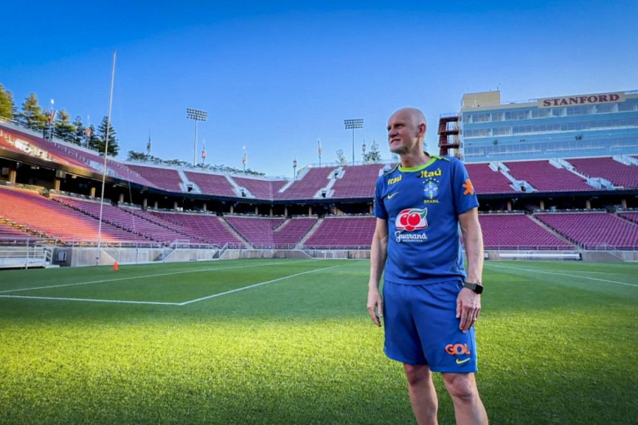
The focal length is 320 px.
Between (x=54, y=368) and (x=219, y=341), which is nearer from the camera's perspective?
(x=54, y=368)

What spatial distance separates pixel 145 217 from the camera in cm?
3747

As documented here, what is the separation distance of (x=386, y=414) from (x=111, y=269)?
17.7 metres

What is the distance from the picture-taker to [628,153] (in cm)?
5238

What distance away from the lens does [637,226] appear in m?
34.6

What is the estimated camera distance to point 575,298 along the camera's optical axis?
23.6 feet

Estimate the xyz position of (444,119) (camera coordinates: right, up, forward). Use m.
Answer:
(27.68, 20.47, 70.31)

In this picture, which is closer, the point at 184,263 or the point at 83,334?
the point at 83,334

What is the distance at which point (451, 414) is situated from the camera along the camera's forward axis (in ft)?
7.48

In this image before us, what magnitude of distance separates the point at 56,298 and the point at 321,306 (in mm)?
5773

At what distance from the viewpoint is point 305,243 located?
1662 inches

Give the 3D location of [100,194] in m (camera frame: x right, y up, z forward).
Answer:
(-25.66, 2.11, 37.47)

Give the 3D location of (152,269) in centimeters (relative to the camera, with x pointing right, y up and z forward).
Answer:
(-860, -294, 1647)

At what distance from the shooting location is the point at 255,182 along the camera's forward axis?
56500 mm

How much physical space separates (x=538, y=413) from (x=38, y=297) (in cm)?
915

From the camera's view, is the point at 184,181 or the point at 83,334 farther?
the point at 184,181

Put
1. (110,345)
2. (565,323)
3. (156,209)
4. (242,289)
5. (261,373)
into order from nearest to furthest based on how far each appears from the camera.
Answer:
(261,373)
(110,345)
(565,323)
(242,289)
(156,209)

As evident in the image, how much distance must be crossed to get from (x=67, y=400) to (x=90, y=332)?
219cm

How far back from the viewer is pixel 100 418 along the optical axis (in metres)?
2.18

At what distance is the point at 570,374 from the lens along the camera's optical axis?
292 cm

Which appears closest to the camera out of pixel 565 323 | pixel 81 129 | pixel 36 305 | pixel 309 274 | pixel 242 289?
pixel 565 323

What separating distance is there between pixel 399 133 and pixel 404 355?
1420 millimetres

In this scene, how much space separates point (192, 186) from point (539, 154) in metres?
58.7
